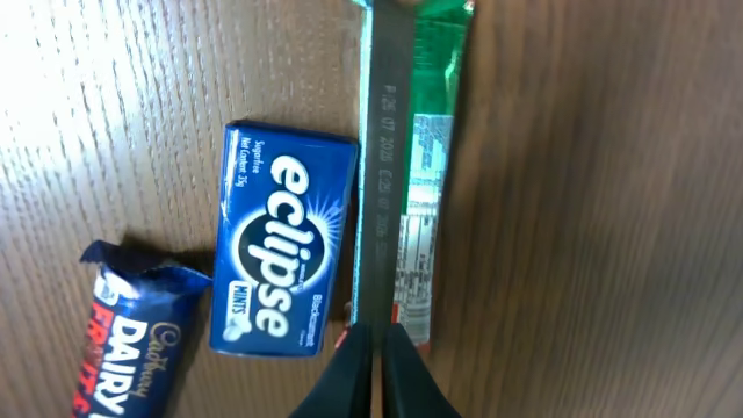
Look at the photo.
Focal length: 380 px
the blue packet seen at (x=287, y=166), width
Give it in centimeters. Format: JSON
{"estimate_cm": 3.8}
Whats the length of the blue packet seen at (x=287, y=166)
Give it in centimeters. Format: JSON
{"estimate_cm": 7.9}
